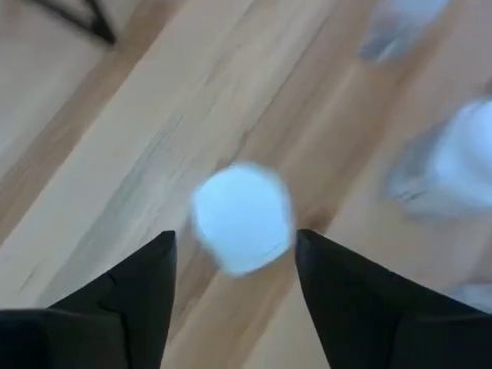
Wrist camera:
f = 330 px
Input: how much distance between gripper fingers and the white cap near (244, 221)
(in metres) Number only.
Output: 0.029
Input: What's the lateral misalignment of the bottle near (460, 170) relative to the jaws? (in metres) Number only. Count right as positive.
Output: 0.108
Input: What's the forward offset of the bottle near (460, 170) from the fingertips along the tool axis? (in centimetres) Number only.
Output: 5.0
